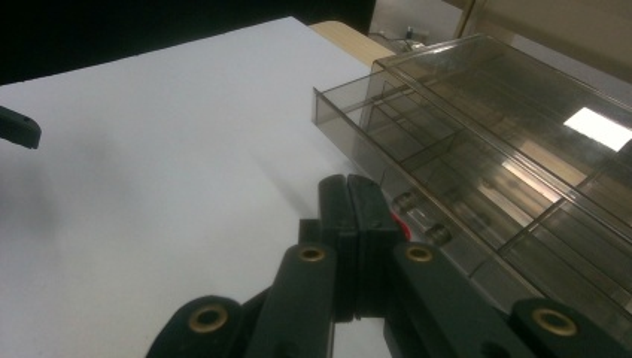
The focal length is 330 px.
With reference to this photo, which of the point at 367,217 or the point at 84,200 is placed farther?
the point at 84,200

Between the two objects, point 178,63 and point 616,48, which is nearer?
point 178,63

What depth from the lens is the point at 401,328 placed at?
0.07 metres

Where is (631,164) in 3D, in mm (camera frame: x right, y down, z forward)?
(216, -10, 221)

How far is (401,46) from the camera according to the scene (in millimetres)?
1853

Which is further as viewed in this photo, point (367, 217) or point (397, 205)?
point (397, 205)

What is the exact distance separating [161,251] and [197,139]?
0.412 ft

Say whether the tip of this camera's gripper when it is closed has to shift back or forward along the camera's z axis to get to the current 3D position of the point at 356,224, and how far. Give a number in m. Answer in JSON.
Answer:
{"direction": "back", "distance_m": 0.030}

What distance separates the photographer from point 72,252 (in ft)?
0.79

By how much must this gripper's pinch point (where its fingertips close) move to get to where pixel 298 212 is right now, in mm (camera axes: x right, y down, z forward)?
(-23, 22, 167)

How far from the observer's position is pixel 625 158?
223 mm

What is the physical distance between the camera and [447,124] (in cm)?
22.0

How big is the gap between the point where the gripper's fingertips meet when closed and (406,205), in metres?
0.08

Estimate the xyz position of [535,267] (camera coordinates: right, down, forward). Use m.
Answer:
(0.139, 0.056, 0.202)

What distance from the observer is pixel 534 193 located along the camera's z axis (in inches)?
7.50

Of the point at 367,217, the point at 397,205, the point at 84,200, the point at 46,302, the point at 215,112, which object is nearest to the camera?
the point at 367,217

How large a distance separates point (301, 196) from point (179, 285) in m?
0.12

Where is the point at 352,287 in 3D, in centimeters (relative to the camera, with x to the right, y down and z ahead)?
(0.9, 2.7, 8.0)

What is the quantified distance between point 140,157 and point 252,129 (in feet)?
0.36

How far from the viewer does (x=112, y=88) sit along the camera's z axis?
0.37 m

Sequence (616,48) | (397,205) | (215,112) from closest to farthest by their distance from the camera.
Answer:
1. (397,205)
2. (215,112)
3. (616,48)

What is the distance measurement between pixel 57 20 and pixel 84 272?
509 mm

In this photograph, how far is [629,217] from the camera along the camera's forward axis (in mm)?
214

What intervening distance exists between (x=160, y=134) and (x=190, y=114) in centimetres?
4.2

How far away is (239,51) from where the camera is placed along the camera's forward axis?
0.45 meters

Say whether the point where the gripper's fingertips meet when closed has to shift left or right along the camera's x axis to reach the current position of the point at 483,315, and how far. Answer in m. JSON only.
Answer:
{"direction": "right", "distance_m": 0.019}

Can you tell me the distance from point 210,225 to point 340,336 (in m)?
0.13
